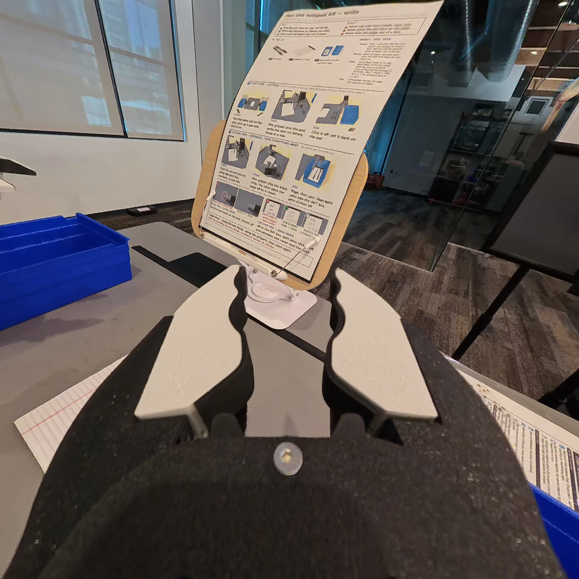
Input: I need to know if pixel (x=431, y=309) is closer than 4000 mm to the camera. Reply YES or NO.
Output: YES.
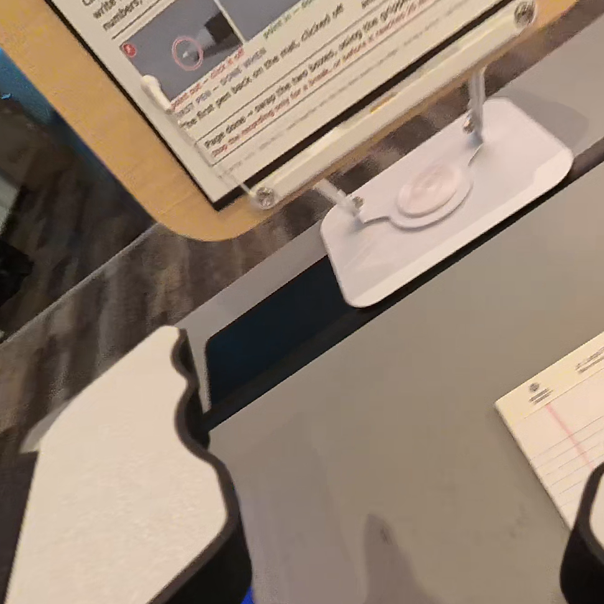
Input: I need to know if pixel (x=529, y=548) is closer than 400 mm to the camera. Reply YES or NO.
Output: YES.
